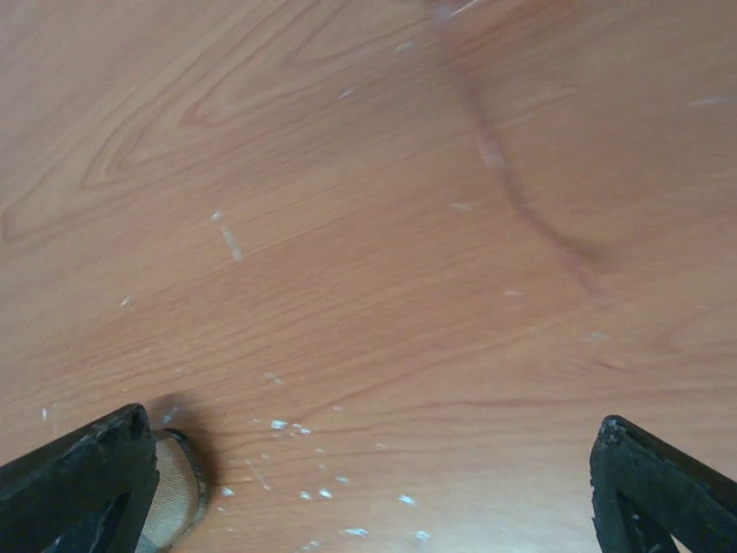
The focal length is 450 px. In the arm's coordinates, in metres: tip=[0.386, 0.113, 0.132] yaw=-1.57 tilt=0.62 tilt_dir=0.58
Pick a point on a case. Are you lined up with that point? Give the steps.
Case: at (174, 490)
Spot straight below the gripper: (475, 349)
Gap right in the picture ≈ -0.154 m
Gap up in the picture ≈ -0.078 m
Picture right, in the arm's axes = (cos(yaw), sin(yaw)) = (cos(-1.57), sin(-1.57)) = (0.001, -1.000)
Picture up, in the arm's axes = (-sin(yaw), cos(yaw)) = (1.000, 0.001)
Move = gap right × picture right + gap up × picture up = -0.154 × (0.001, -1.000) + (-0.078) × (1.000, 0.001) = (-0.078, 0.154) m
New position = tip + move = (0.386, 0.113) + (-0.078, 0.154) = (0.308, 0.267) m
Distance to move = √((-0.078)² + 0.154²) = 0.173 m
Lined up (within 0.02 m)? 0.173 ≥ 0.02, so no
